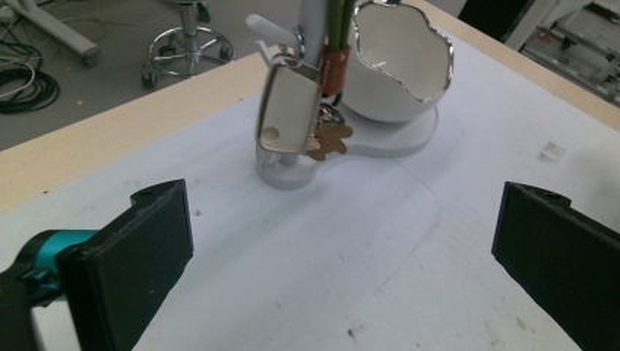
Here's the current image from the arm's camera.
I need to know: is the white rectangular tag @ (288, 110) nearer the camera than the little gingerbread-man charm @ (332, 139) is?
Yes
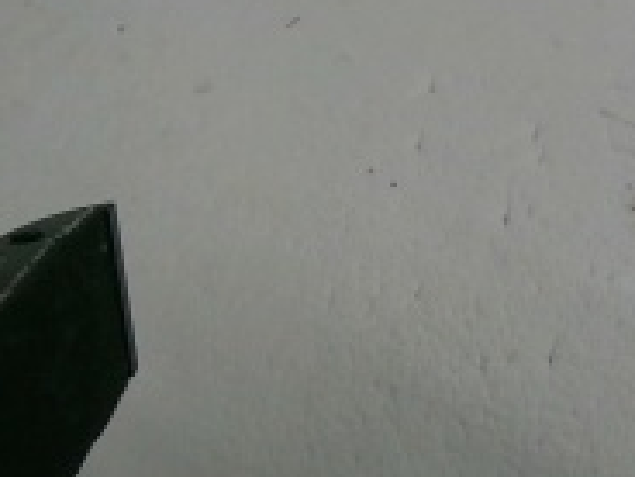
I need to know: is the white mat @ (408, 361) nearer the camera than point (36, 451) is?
No
